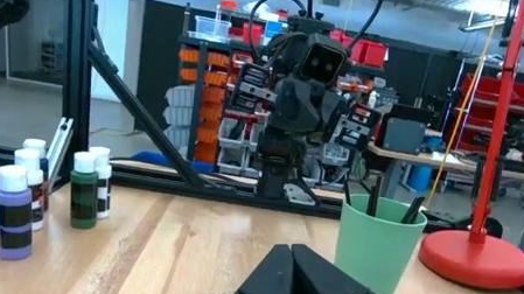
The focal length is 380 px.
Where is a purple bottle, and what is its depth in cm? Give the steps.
Position in the image: (12, 194)
Edges: (12, 165), (14, 259)
Size in pixels = √((14 − 12)² + (259 − 165)²) = 94 px
Real size ≈ 10.1 cm
Depth = focal length × real size / size in pixels = 380 × 10.1 / 94 = 40.8 cm
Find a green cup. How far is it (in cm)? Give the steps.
Position in the image: (378, 240)
Edges: (339, 224), (409, 258)
Size in pixels = √((409 − 339)² + (258 − 224)²) = 78 px
Real size ≈ 7.4 cm
Depth = focal length × real size / size in pixels = 380 × 7.4 / 78 = 36.1 cm
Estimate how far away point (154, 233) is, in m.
0.523
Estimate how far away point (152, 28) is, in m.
3.501
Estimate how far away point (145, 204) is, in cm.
61.6
